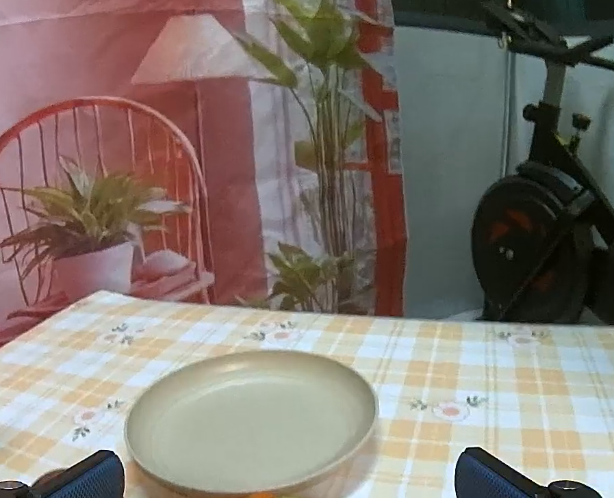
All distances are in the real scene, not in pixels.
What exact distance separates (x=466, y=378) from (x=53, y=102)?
692mm

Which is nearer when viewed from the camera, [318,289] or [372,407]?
[372,407]

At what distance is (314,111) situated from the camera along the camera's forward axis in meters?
1.007

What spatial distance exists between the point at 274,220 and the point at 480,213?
2.718 feet

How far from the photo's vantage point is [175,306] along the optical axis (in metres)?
0.677

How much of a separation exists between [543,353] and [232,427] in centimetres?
32.0

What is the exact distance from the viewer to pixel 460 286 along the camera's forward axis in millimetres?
1721

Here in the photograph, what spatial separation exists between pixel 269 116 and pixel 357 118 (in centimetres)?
21.8

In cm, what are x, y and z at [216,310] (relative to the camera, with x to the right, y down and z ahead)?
(-11.7, 7.9, 65.1)

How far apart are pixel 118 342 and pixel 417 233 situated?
4.021ft

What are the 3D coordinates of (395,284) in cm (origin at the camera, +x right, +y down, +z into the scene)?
(21.3, 8.4, 122.2)

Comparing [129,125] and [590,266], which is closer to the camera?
[129,125]

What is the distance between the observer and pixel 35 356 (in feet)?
1.803

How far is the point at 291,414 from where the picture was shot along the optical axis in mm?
399

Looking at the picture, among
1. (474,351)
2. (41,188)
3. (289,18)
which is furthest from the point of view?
(289,18)

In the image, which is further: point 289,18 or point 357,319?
point 289,18

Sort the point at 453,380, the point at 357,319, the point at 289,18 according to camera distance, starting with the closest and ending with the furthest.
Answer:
1. the point at 453,380
2. the point at 357,319
3. the point at 289,18

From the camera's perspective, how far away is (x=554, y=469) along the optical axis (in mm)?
308

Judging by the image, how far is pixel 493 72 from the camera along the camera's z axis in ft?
5.340

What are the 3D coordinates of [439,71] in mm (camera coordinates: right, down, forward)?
(425, -585, 1552)

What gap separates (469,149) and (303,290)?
2.985ft

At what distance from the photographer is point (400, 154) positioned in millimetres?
1159

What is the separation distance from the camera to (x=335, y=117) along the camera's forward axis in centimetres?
103.9
